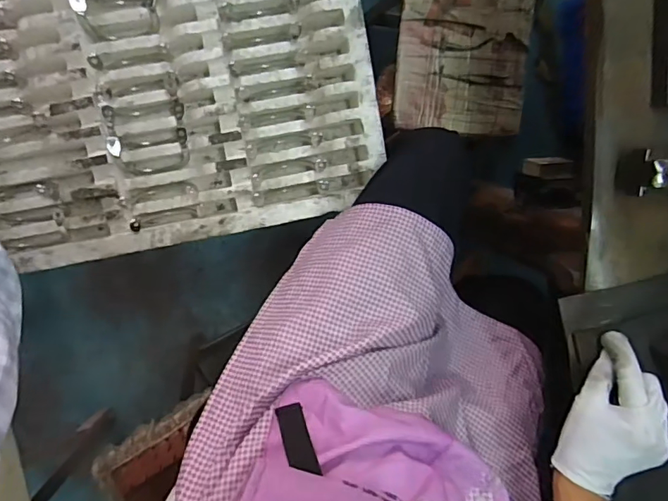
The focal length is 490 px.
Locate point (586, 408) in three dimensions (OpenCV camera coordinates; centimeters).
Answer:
(22.0, 13.8, 43.7)

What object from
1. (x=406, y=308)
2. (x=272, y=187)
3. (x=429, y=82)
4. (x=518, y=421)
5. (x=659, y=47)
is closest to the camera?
(x=659, y=47)

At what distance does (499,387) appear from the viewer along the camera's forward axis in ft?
2.034

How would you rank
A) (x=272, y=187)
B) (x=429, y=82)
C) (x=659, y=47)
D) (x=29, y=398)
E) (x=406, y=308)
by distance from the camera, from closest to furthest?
(x=659, y=47)
(x=406, y=308)
(x=272, y=187)
(x=429, y=82)
(x=29, y=398)

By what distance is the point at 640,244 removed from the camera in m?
0.456

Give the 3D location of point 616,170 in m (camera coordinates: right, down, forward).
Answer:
(0.248, -0.071, 0.434)

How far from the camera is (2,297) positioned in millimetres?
501

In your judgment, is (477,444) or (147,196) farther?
(147,196)

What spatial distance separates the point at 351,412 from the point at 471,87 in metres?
0.602

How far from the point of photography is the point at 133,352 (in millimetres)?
1226

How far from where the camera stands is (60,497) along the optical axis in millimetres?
1129

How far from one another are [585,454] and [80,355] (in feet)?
3.745

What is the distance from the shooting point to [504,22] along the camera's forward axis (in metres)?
0.797

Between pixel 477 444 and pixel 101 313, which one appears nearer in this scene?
pixel 477 444

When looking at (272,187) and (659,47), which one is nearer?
(659,47)

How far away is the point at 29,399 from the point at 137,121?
0.886 metres

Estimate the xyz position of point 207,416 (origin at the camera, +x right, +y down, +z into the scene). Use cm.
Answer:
(-12.4, 16.1, 48.0)

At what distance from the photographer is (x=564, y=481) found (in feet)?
1.465

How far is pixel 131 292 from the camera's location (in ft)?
3.983

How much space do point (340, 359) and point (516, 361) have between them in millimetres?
280

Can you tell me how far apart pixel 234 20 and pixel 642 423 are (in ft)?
2.043

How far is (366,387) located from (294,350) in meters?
0.082

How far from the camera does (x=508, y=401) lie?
607 mm
